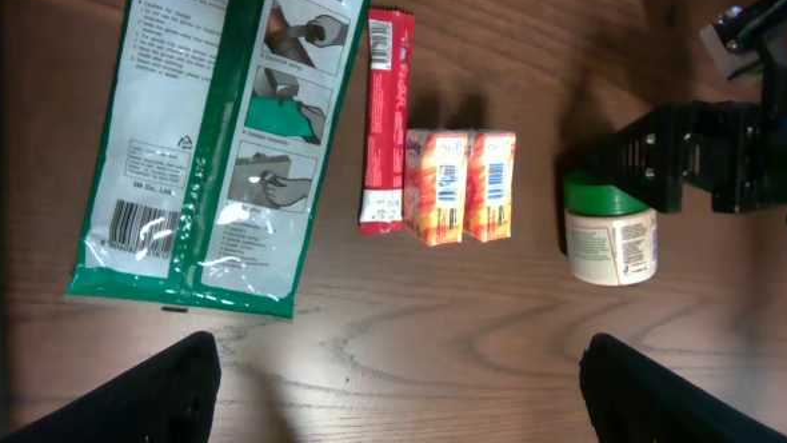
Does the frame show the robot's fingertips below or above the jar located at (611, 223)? below
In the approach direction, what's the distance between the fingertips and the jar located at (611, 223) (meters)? 0.212 m
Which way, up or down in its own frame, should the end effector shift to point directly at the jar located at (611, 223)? down
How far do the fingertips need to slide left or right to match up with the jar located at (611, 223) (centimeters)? right: 16.0 cm
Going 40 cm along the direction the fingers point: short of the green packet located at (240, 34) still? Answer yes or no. no
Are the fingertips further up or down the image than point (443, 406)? up
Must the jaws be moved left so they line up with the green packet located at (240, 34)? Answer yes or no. yes
